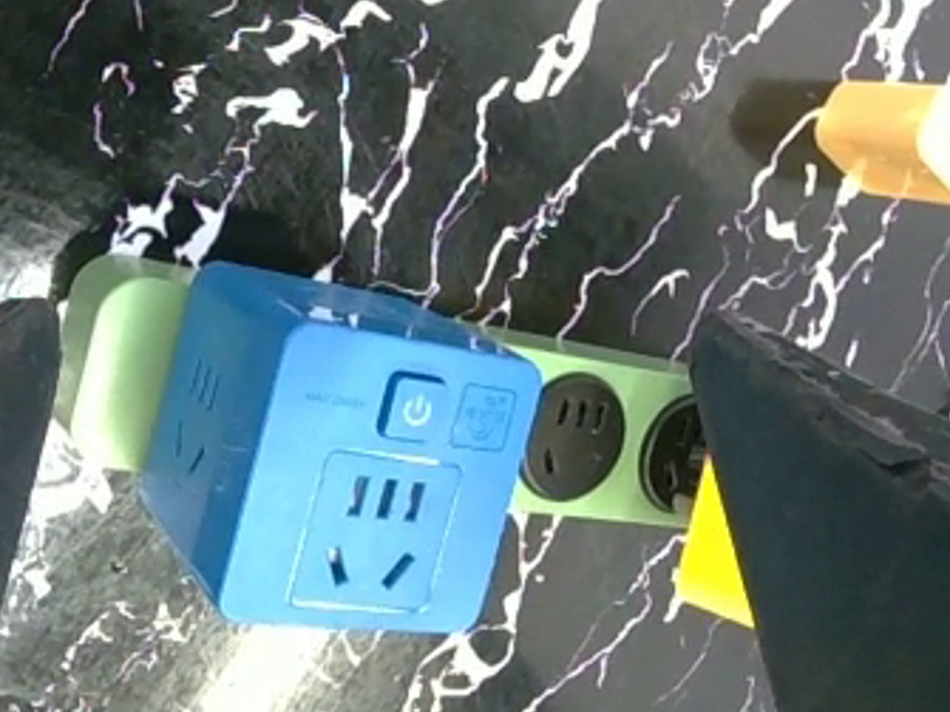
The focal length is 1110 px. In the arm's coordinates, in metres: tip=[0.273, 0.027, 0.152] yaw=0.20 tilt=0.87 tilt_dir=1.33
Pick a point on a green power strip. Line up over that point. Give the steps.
Green power strip: pixel (123, 316)
Spot straight below the gripper: (124, 221)
Gap right in the image ~ -0.008 m
Gap up in the image ~ -0.018 m
Image right, in the arm's axes = (cos(yaw), sin(yaw)) = (cos(0.20), sin(0.20)) = (0.980, 0.199)
Image up, in the arm's axes = (-sin(yaw), cos(yaw)) = (-0.199, 0.980)
Move = gap right * image right + gap up * image up = -0.008 * (0.980, 0.199) + (-0.018) * (-0.199, 0.980) = (-0.004, -0.019) m
Target = tip + move = (0.273, 0.027) + (-0.004, -0.019) = (0.269, 0.008) m
Length of the move = sqrt((-0.004)**2 + (-0.019)**2) = 0.019 m
Lined up already (within 0.02 m)? 0.019 < 0.02, so yes
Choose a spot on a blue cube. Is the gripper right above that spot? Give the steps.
Blue cube: pixel (338, 435)
Spot straight below the gripper: (124, 221)
Gap right in the image ~ 0.018 m
Gap up in the image ~ -0.031 m
Image right, in the arm's axes = (cos(yaw), sin(yaw)) = (cos(0.20), sin(0.20)) = (0.980, 0.199)
Image up, in the arm's axes = (-sin(yaw), cos(yaw)) = (-0.199, 0.980)
Move = gap right * image right + gap up * image up = 0.018 * (0.980, 0.199) + (-0.031) * (-0.199, 0.980) = (0.024, -0.027) m
Target = tip + move = (0.273, 0.027) + (0.024, -0.027) = (0.297, 0.000) m
Length of the move = sqrt(0.024**2 + (-0.027)**2) = 0.036 m
Lined up (within 0.02 m)? 0.036 >= 0.02, so no
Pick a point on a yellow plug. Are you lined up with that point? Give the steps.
Yellow plug: pixel (911, 143)
Spot straight below the gripper: (124, 221)
Gap right in the image ~ 0.234 m
Gap up in the image ~ 0.018 m
Image right, in the arm's axes = (cos(yaw), sin(yaw)) = (cos(0.20), sin(0.20)) = (0.980, 0.199)
Image up, in the arm's axes = (-sin(yaw), cos(yaw)) = (-0.199, 0.980)
Move = gap right * image right + gap up * image up = 0.234 * (0.980, 0.199) + 0.018 * (-0.199, 0.980) = (0.226, 0.064) m
Target = tip + move = (0.273, 0.027) + (0.226, 0.064) = (0.499, 0.091) m
Length of the move = sqrt(0.226**2 + 0.064**2) = 0.235 m
Lined up (within 0.02 m)? 0.235 >= 0.02, so no
